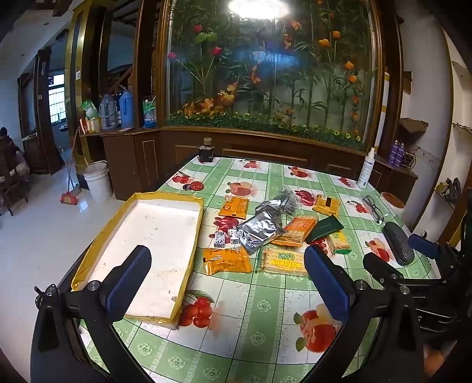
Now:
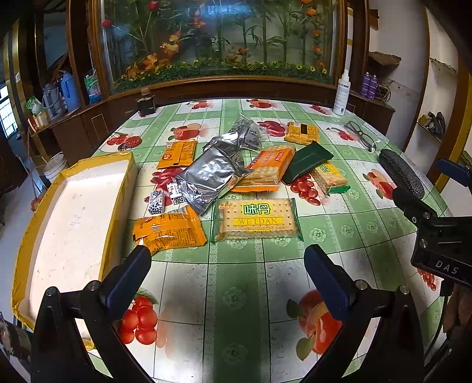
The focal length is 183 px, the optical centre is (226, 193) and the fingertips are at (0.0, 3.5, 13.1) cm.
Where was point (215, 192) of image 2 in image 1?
[262, 241]
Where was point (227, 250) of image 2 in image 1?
[263, 278]
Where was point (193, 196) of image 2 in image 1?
[246, 241]
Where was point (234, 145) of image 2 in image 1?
[277, 210]
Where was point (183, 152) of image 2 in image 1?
[239, 206]
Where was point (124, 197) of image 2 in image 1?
[198, 231]
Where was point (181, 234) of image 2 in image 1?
[237, 263]
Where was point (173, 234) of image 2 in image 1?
[232, 262]
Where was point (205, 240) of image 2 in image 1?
[251, 270]
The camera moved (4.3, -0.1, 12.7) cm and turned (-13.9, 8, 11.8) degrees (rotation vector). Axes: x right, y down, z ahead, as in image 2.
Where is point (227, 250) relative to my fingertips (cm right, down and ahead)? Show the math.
In image 1: (263, 278)
Lens distortion: too large to triangulate
Estimated depth ~ 19.5 cm
Right of the camera ~ 0.1 cm
Down from the camera ~ 6.4 cm
Offset = (right, down, depth) - fingertips = (0.1, 6.4, 19.5) - (0.0, 3.5, 13.1) = (0.1, 2.9, 6.4) cm
Between the fingers? no
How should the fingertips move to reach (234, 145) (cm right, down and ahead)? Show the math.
In image 1: (277, 210)
Lens distortion: too large to triangulate
Estimated depth ~ 28.9 cm
Right of the camera = (x - centre x) * depth / focal length = (234 - 226) * 28.9 / 183 = 1.3 cm
Down from the camera = (y - centre y) * depth / focal length = (145 - 193) * 28.9 / 183 = -7.6 cm
Offset = (right, down, depth) - fingertips = (1.3, -7.6, 28.9) - (0.0, 3.5, 13.1) = (1.3, -11.1, 15.8) cm
Between the fingers? no
